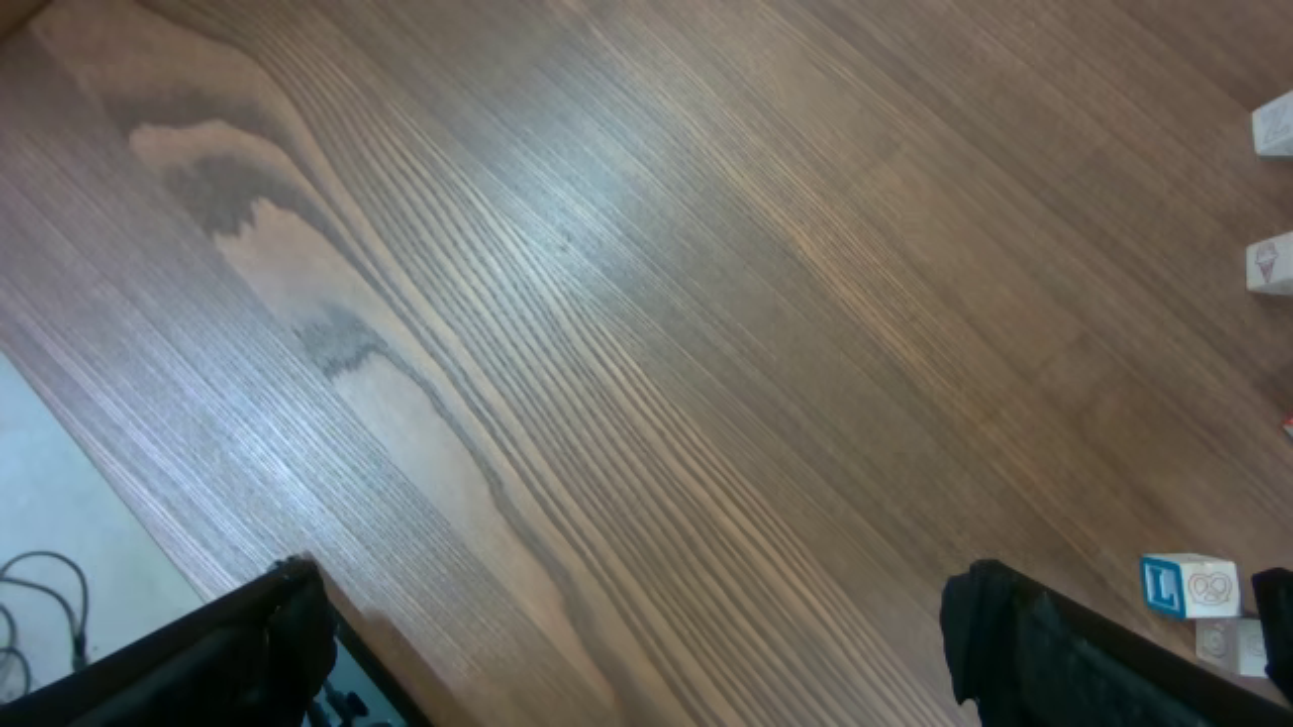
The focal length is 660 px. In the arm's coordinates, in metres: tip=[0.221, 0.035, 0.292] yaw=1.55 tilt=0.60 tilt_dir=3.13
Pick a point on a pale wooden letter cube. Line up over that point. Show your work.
Pale wooden letter cube: pixel (1186, 582)
Spot straight below the gripper: (648, 492)
Error right in the image ≈ 0.299 m
Error up in the image ≈ -0.047 m
Image right, in the arm's axes = (cos(yaw), sin(yaw)) = (cos(1.55), sin(1.55)) = (0.021, 1.000)
Image up, in the arm's axes = (-sin(yaw), cos(yaw)) = (-1.000, 0.021)
Move = error right × image right + error up × image up = 0.299 × (0.021, 1.000) + (-0.047) × (-1.000, 0.021) = (0.053, 0.298) m
Target = tip + move = (0.221, 0.035) + (0.053, 0.298) = (0.274, 0.333) m
Distance to move = √(0.053² + 0.298²) = 0.303 m
Lined up before moving (within 0.02 m)? 0.303 ≥ 0.02, so no
